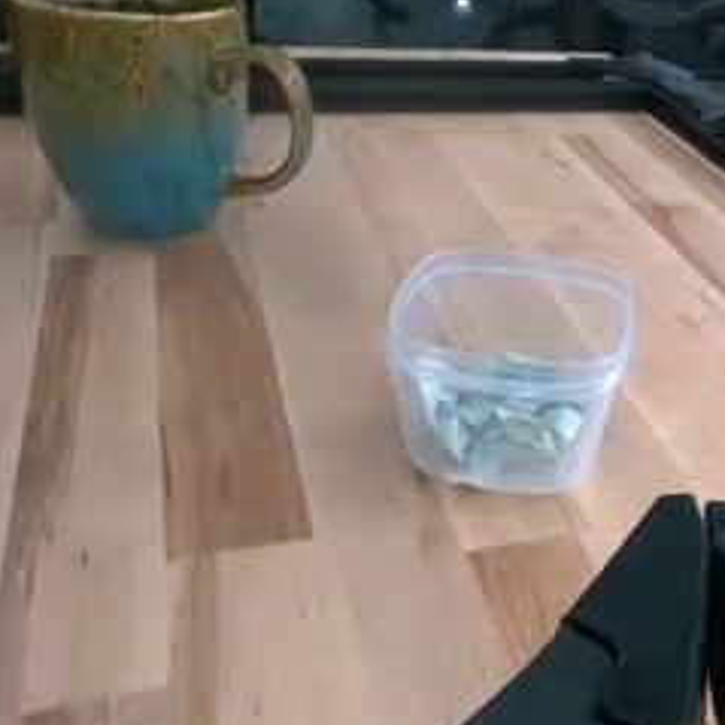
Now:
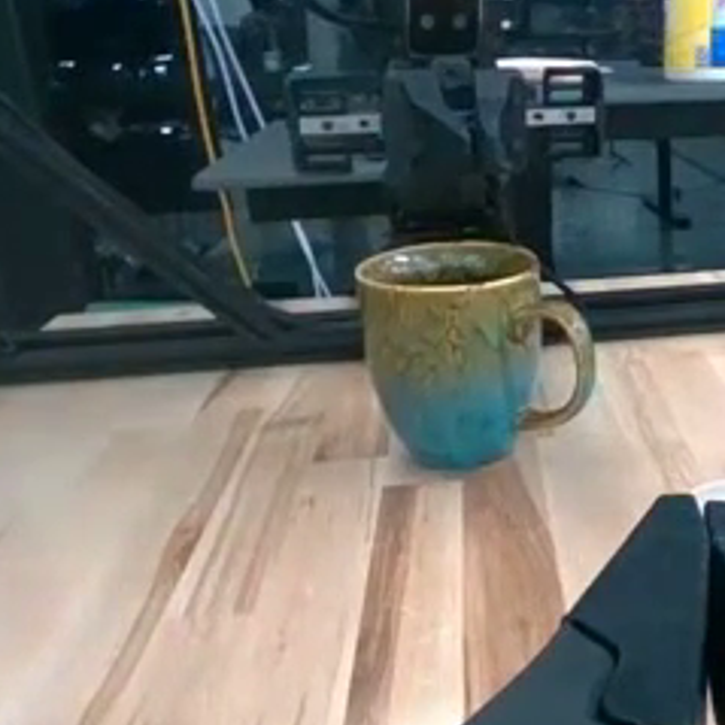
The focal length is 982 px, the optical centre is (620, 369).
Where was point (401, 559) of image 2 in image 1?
[79, 336]
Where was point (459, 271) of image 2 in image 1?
[143, 5]
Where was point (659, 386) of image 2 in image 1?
[383, 163]
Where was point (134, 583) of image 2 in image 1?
out of view
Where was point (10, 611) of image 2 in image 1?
out of view
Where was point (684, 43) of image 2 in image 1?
out of view
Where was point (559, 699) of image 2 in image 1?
on the gripper
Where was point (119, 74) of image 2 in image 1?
out of view
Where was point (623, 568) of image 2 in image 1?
on the gripper
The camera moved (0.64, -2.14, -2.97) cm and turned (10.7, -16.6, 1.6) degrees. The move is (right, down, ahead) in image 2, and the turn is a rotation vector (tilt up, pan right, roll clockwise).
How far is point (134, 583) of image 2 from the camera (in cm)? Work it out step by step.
Same point in image 1: out of view, so can't triangulate
Depth by eye ≈ 45.9 cm
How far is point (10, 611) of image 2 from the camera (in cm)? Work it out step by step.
Same point in image 1: out of view, so can't triangulate
Depth by eye ≈ 44.0 cm
